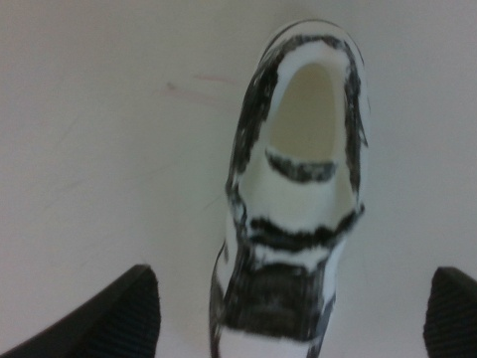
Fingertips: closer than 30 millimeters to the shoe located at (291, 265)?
No.

